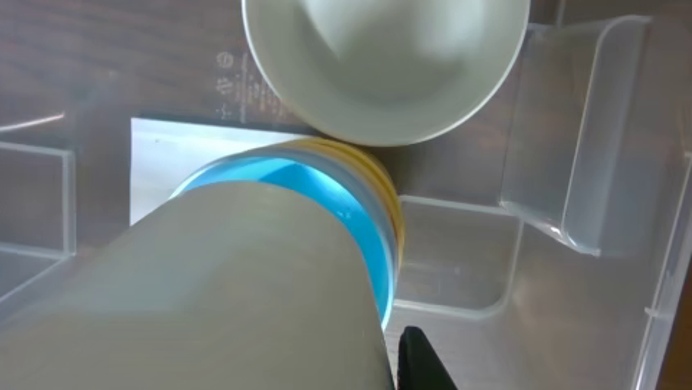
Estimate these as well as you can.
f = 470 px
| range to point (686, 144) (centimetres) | 25.0 |
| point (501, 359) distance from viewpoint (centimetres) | 29.1 |
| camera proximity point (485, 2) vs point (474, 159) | point (485, 2) |
